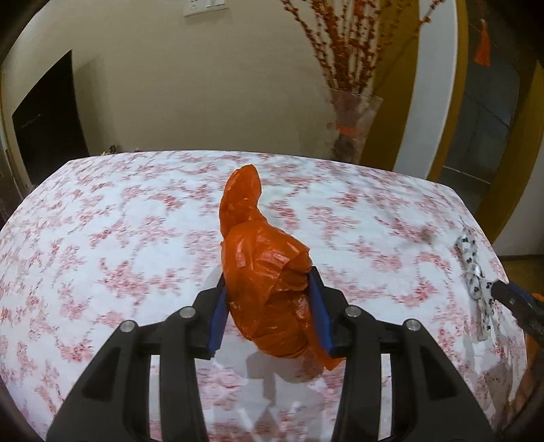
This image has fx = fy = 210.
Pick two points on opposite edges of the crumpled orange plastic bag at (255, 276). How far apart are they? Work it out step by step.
True span ~ 4.6 cm
Edges: (225, 286), (311, 260)
Span in pixels = sqrt((311 - 225)**2 + (286 - 260)**2) = 90 px
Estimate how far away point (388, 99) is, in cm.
55.7
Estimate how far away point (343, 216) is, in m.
0.26
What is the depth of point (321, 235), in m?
0.23
